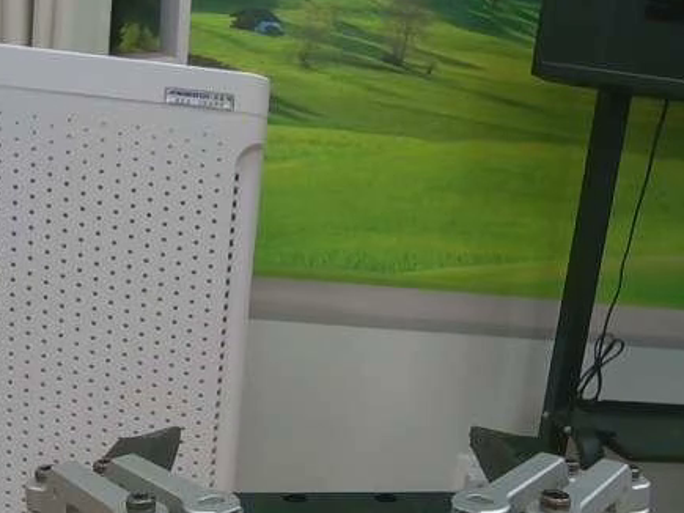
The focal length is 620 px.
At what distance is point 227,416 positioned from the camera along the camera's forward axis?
2.249ft

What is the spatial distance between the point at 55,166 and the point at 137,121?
0.10m

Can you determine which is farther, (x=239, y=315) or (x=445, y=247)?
(x=445, y=247)

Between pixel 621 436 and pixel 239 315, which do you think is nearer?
pixel 239 315

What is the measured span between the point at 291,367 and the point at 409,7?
0.72 m

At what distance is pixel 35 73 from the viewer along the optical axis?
1.986ft

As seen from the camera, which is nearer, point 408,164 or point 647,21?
point 647,21

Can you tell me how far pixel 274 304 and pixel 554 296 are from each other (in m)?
0.57

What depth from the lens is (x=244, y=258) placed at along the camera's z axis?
67.0 centimetres

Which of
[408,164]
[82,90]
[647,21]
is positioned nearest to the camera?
[82,90]

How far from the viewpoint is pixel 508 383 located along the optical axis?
130.1 cm

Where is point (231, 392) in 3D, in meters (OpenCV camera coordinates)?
(-0.124, 0.154, 0.682)

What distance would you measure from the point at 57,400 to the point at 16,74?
34.1 cm

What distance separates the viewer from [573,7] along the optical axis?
37.48 inches

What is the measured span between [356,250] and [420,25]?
434 mm

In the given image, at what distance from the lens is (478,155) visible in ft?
4.05

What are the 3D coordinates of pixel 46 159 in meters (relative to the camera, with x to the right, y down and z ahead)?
(-0.302, -0.099, 0.616)

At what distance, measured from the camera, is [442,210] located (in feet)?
4.05

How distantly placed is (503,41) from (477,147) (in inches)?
7.84

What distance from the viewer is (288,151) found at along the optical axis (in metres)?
1.18

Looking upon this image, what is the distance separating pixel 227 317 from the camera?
670 mm

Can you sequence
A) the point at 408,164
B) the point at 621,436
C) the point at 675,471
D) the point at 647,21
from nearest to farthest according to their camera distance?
1. the point at 647,21
2. the point at 621,436
3. the point at 408,164
4. the point at 675,471

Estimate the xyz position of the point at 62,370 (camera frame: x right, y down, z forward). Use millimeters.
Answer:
(-304, 124, 643)
